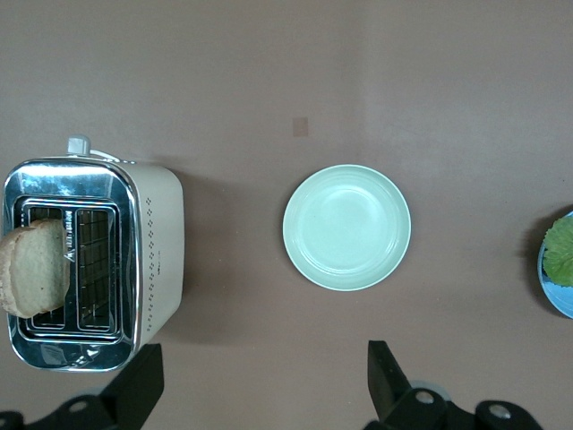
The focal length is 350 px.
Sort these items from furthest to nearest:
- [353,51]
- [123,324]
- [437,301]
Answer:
[437,301]
[353,51]
[123,324]

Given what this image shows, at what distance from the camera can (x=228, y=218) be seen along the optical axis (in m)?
0.563

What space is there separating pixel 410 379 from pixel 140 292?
0.467 m

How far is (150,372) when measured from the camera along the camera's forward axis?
0.137 meters

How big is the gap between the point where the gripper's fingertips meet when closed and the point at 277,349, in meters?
0.452

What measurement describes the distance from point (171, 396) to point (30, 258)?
36.1 cm

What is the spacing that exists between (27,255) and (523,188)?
687 mm

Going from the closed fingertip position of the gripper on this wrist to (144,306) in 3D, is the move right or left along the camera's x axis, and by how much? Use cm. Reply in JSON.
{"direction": "left", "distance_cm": 16.1}

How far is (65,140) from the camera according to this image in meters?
0.551

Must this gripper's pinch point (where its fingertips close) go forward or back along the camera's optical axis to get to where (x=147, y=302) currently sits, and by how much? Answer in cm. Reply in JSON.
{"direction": "forward", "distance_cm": 24.9}

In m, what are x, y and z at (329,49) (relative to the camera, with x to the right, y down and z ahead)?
(0.061, -0.262, 0.534)

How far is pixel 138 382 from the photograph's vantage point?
0.125 meters

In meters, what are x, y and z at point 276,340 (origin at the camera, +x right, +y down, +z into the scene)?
(-0.022, 0.206, 0.585)

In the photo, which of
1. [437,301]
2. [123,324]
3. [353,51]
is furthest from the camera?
[437,301]

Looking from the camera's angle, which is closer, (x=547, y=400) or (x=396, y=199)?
(x=396, y=199)

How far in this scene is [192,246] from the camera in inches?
22.38

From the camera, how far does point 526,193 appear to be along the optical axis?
1.827 feet

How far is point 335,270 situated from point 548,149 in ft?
1.284

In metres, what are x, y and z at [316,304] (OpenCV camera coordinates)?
(0.045, 0.142, 0.578)

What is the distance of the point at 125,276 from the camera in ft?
1.278

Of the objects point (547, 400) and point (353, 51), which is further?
point (547, 400)

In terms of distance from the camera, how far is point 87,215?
1.315 feet

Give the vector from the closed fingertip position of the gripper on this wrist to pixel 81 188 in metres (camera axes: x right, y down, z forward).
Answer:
(-0.215, -0.095, 0.210)

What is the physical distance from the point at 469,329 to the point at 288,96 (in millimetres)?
487

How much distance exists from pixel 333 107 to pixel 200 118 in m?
0.209

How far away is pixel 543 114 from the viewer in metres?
0.543

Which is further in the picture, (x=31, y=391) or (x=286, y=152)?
(x=31, y=391)
